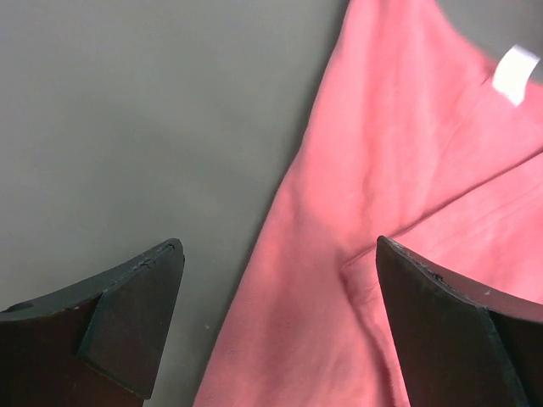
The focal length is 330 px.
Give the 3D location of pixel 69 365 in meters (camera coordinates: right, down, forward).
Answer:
(-0.044, 0.035, 0.070)

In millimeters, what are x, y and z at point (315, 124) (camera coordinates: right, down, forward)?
(20, -41, 172)

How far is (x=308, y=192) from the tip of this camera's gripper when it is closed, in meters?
0.032

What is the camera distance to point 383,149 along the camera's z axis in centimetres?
17.8

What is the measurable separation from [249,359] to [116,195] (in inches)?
3.72

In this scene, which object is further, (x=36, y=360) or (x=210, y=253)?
(x=210, y=253)

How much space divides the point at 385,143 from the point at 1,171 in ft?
0.601

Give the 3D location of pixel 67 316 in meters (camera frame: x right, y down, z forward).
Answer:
(-0.045, 0.024, 0.070)

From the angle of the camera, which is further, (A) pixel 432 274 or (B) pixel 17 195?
(B) pixel 17 195

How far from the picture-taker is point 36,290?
13.7cm

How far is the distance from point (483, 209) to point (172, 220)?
167mm

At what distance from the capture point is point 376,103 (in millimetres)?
181

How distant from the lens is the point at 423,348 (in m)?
0.099

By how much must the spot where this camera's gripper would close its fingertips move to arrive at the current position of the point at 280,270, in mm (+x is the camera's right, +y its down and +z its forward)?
(1, 12, 3)

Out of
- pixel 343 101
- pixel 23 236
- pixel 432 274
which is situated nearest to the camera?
pixel 432 274

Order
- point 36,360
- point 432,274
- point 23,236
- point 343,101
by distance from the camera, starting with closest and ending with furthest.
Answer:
point 36,360, point 432,274, point 23,236, point 343,101

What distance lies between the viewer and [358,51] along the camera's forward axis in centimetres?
18.2

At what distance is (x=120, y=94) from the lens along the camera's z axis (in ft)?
0.531

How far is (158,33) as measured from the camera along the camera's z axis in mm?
172

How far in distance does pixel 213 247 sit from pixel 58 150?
0.272 ft

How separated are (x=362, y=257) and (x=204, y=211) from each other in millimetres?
81

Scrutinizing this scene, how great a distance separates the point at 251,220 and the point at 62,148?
0.305 feet

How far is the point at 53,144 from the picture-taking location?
0.149 meters

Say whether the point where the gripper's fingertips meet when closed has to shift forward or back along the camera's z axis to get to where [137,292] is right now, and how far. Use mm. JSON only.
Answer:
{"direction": "back", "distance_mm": 46}

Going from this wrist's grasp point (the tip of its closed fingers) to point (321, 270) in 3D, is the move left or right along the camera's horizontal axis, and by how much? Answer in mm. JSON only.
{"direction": "right", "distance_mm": 21}

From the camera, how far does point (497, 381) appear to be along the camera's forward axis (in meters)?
0.067

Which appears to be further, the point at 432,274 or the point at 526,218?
the point at 526,218
